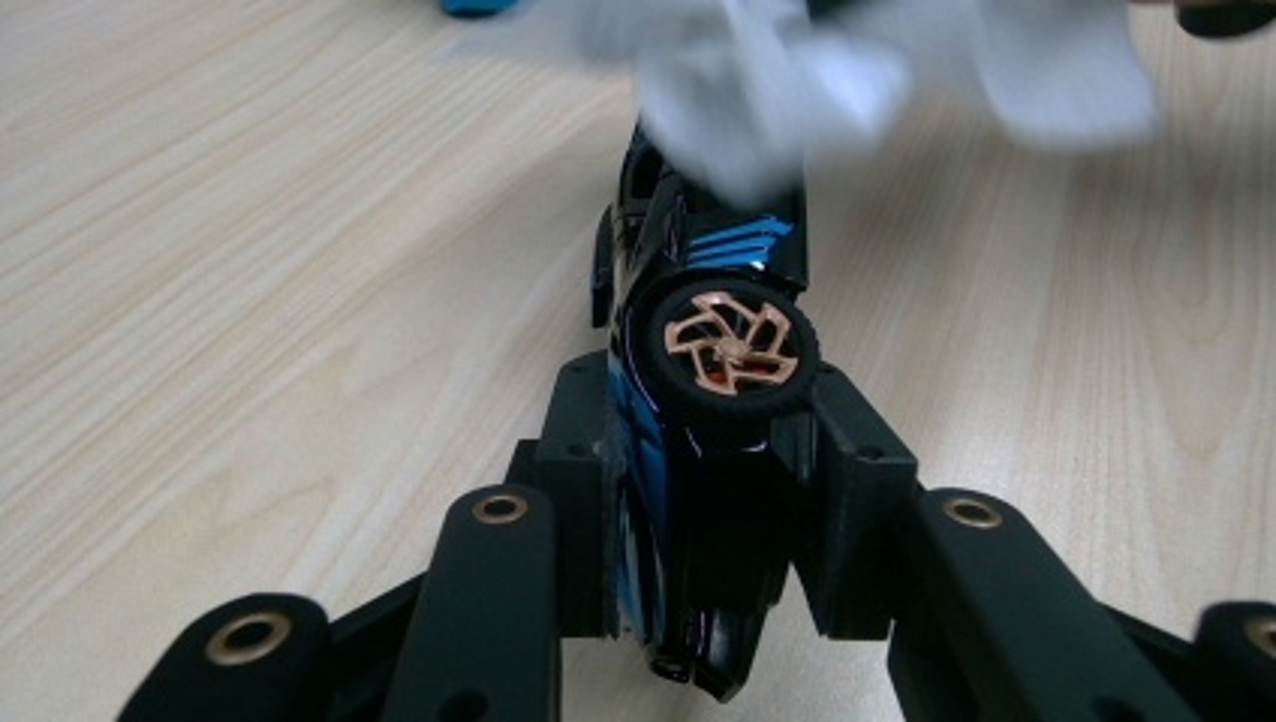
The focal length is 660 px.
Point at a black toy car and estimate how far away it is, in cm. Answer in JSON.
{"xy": [696, 263], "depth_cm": 8.5}
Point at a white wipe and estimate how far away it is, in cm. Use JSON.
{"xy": [768, 88], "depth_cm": 8.8}
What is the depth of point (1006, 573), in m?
0.061
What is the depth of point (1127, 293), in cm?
17.8
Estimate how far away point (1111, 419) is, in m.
0.153
